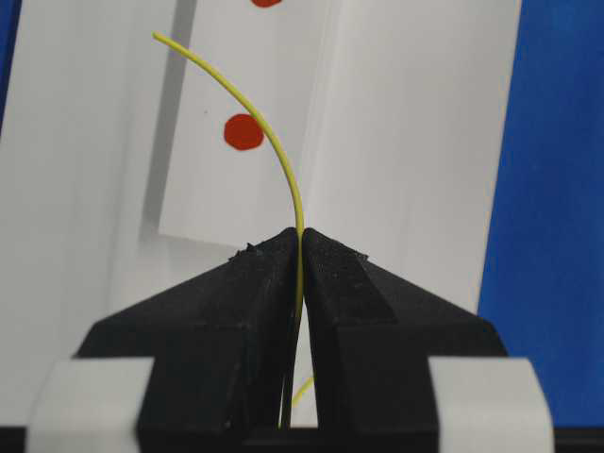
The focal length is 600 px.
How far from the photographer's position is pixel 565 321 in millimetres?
276

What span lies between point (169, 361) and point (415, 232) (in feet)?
0.71

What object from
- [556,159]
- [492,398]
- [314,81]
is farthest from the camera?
[556,159]

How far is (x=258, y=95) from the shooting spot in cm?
25.2

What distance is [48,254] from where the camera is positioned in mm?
269

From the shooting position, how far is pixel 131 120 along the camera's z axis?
27.2 cm

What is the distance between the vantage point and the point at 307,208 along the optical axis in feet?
0.90

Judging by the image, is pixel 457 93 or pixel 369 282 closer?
pixel 369 282

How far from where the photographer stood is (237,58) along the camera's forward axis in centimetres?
25.1

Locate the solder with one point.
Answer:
(254, 113)

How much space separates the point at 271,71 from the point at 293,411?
0.493 feet

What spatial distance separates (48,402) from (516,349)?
252 mm

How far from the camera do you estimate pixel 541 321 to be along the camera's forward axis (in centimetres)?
27.6

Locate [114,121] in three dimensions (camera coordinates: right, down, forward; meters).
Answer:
(-0.080, -0.046, 0.272)

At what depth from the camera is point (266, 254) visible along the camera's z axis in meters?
0.13

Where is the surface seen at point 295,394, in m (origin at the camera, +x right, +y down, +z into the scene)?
(0.002, 0.078, 0.271)

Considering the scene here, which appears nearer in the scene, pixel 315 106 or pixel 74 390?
pixel 74 390

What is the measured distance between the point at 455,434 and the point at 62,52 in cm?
26.1
